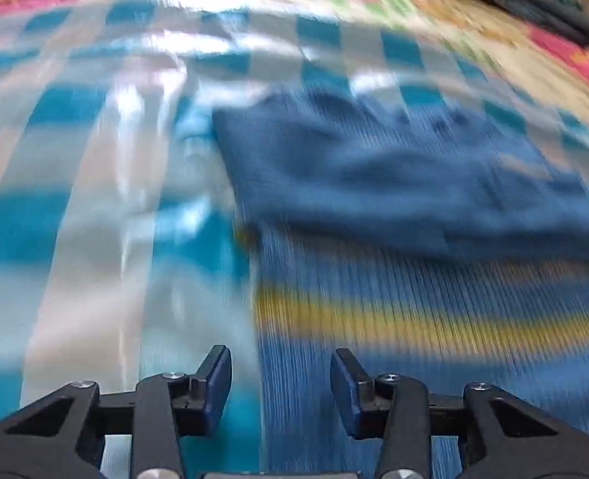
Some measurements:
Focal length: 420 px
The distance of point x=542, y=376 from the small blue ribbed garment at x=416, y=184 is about 0.149 m.
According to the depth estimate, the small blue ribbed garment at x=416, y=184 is 0.270 m from the camera.
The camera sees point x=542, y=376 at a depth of 0.211 m.
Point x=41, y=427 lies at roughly 0.073 m from the camera.
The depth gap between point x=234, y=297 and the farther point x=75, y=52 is 0.114 m.
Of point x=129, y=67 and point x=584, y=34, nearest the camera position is point x=129, y=67.
